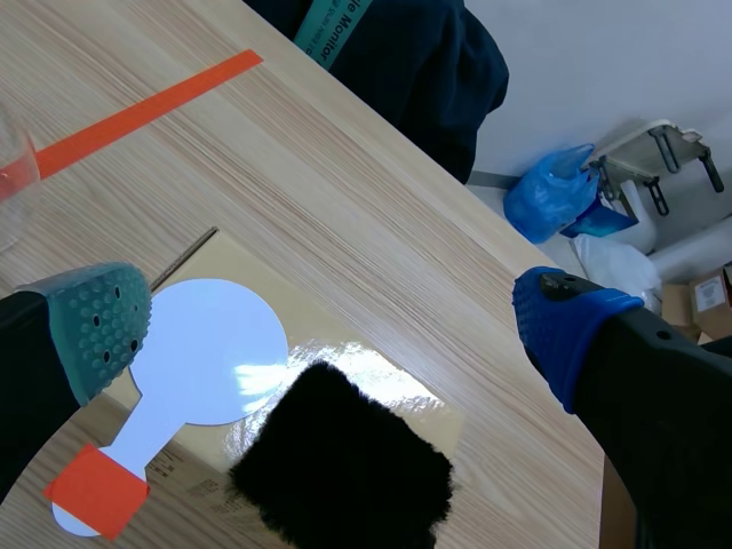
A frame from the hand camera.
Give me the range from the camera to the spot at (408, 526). around 199 millimetres
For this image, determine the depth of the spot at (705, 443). around 63 millimetres
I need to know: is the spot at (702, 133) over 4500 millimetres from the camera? no
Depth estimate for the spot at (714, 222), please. around 2028 millimetres
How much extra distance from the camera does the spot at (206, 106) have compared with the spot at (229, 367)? around 203 millimetres
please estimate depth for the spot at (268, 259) around 369 millimetres
